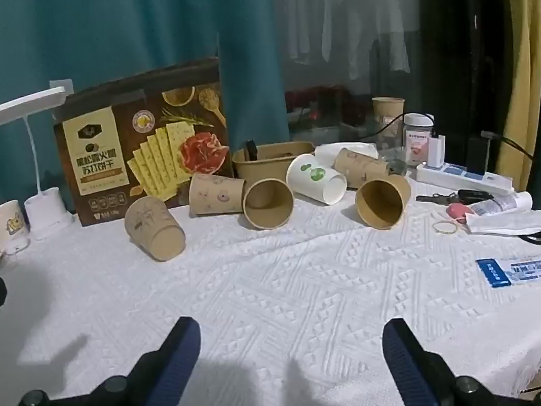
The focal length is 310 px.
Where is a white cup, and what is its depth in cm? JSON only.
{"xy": [308, 177], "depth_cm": 49.2}
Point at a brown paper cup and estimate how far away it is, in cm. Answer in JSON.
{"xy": [151, 225], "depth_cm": 38.4}
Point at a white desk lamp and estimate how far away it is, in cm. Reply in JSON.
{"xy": [46, 211], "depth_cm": 51.5}
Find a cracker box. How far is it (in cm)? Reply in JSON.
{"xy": [131, 138], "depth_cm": 48.1}
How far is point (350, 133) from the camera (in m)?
1.10
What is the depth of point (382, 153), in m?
0.59
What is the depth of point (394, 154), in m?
0.60
